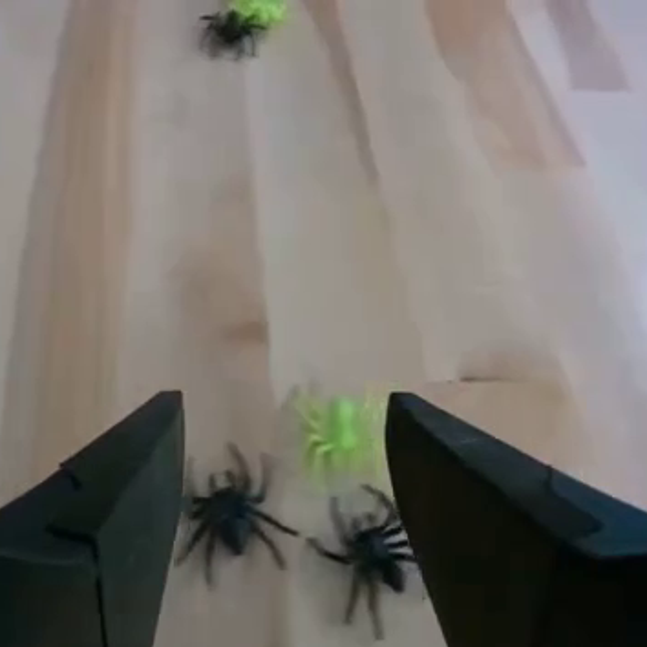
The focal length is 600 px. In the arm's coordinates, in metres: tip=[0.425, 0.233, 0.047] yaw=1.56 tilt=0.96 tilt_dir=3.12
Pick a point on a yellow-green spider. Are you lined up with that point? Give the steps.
Yellow-green spider: pixel (339, 426)
Going straight down, the gripper lands at: (281, 509)
Gap right in the image ≈ 0.016 m
Gap up in the image ≈ 0.021 m
Image right, in the arm's axes = (cos(yaw), sin(yaw)) = (cos(1.56), sin(1.56)) = (0.011, 1.000)
Image up, in the arm's axes = (-sin(yaw), cos(yaw)) = (-1.000, 0.011)
Move = gap right · image right + gap up · image up = 0.016 · (0.011, 1.000) + 0.021 · (-1.000, 0.011) = (-0.021, 0.016) m
New position = tip + move = (0.425, 0.233) + (-0.021, 0.016) = (0.404, 0.249) m
Length of the move = √((-0.021)² + 0.016²) = 0.026 m
Lined up (within 0.02 m)? 0.026 ≥ 0.02, so no
